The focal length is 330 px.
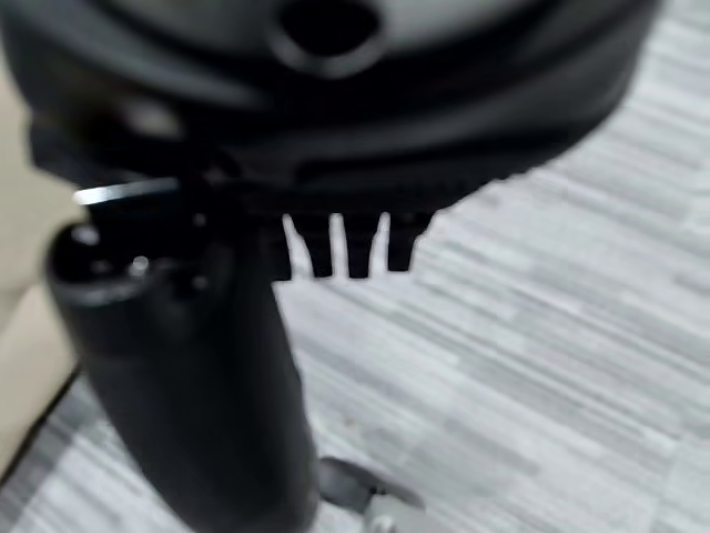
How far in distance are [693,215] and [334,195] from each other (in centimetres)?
87.4

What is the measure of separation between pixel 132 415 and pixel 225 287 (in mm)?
34

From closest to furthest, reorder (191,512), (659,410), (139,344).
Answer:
1. (139,344)
2. (191,512)
3. (659,410)

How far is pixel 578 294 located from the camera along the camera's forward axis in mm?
605

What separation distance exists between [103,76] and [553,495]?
0.681 meters

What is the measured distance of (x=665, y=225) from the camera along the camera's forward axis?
63.2cm

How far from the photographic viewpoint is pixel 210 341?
0.214ft

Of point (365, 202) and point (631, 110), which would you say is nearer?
point (365, 202)

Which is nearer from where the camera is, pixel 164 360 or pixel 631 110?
pixel 164 360

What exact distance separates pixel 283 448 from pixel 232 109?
77 mm

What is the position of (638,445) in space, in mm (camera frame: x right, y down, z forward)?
(450, 267, 523)

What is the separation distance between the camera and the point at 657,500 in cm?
49.7

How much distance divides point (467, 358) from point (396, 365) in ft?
0.410

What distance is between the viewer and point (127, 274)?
62 mm

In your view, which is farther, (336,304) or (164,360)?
(336,304)

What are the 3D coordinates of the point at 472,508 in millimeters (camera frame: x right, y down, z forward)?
(182, 356, 514)

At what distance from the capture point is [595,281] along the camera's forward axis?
2.002 feet

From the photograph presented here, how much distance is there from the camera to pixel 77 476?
1.915 feet

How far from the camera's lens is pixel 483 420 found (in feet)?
1.813

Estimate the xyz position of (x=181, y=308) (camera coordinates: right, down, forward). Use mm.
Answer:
(-32, 6, 62)

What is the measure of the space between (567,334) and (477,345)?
15.6 centimetres

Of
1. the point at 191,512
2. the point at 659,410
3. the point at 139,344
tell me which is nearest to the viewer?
the point at 139,344

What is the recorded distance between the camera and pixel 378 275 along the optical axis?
2.127 ft
